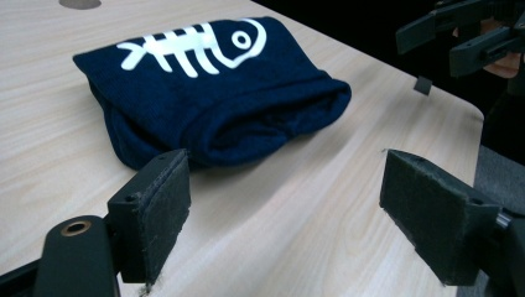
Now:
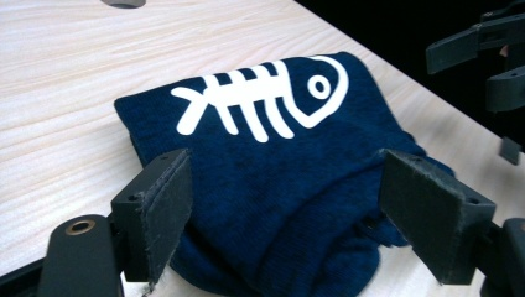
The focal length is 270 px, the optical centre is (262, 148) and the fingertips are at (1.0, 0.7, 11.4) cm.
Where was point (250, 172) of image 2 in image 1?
[180, 91]
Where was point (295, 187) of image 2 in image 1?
[212, 94]
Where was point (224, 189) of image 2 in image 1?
[158, 99]
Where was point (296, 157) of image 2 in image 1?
[218, 82]
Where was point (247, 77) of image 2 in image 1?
[177, 33]
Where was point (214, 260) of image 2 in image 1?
[152, 143]
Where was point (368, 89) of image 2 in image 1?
[284, 40]
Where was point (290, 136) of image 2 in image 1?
[216, 73]
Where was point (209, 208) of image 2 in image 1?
[145, 108]
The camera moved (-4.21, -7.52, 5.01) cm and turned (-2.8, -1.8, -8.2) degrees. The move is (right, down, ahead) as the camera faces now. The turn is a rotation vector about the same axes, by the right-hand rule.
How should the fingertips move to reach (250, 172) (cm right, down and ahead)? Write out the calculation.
Match in image 1: (180, 91)
Lens distortion: small
With the camera's turn undone = (180, 91) rotated by (2.8, 1.8, 8.2) degrees = (198, 67)
Shift in y = 67 − 172 = -105 px
Pixels from centre = 67 − 148 = -81 px
Depth = (focal length × move down − pixels from centre × move ahead) ÷ shift = (270 × (-7.52) − (-81) × 5.01) ÷ (-105) = (-2030.4 − (-405.81)) ÷ (-105) = -1624.59 ÷ (-105) = 15.5 cm
Right of the camera = (x − centre x) × depth ÷ focal length = (250 − 262) × 15.5 ÷ 270 = -0.7 cm
Down from the camera = (y − centre y) × depth ÷ focal length = (172 − 148) × 15.5 ÷ 270 = 1.4 cm
From the fingertips = (right, down, depth) − fingertips = (-0.7, 1.4, 15.5) − (1.0, 0.7, 11.4) = (-1.7, 0.7, 4.1) cm
Between the fingers? no
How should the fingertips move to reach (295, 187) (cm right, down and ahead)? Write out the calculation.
Match in image 1: (212, 94)
Lens distortion: small
With the camera's turn undone = (212, 94) rotated by (2.8, 1.8, 8.2) degrees = (229, 74)
Shift in y = 74 − 187 = -113 px
Pixels from centre = 74 − 148 = -74 px
Depth = (focal length × move down − pixels from centre × move ahead) ÷ shift = (270 × (-7.52) − (-74) × 5.01) ÷ (-113) = (-2030.4 − (-370.74)) ÷ (-113) = -1659.66 ÷ (-113) = 14.7 cm
Right of the camera = (x − centre x) × depth ÷ focal length = (295 − 262) × 14.7 ÷ 270 = 1.8 cm
Down from the camera = (y − centre y) × depth ÷ focal length = (187 − 148) × 14.7 ÷ 270 = 2.1 cm
From the fingertips = (right, down, depth) − fingertips = (1.8, 2.1, 14.7) − (1.0, 0.7, 11.4) = (0.8, 1.4, 3.3) cm
Between the fingers? no
